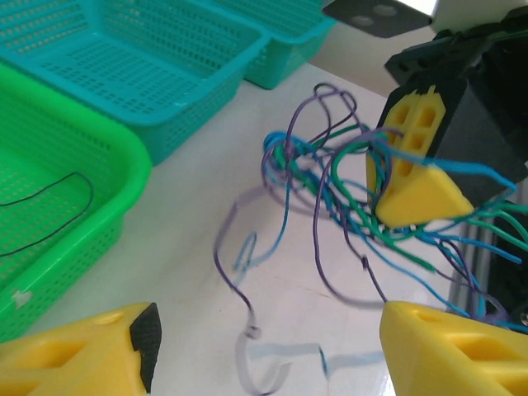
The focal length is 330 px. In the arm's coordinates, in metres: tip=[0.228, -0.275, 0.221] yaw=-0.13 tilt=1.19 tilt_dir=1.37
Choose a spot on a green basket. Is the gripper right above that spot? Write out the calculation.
Green basket: at (54, 138)
Spot straight below the gripper: below the picture
Offset right in the picture ~ -0.194 m
Offset up in the picture ~ 0.225 m
Picture right, in the arm's axes = (cos(yaw), sin(yaw)) = (cos(-0.13), sin(-0.13)) = (0.992, -0.130)
Picture up, in the arm's axes = (-sin(yaw), cos(yaw)) = (0.130, 0.992)
Move = offset right * picture right + offset up * picture up = -0.194 * (0.992, -0.130) + 0.225 * (0.130, 0.992) = (-0.163, 0.248) m
Goal = tip + move = (0.228, -0.275) + (-0.163, 0.248) = (0.065, -0.027) m
Length of the move = sqrt((-0.163)**2 + 0.248**2) = 0.297 m
Lined up (within 0.02 m)? 0.297 >= 0.02, so no
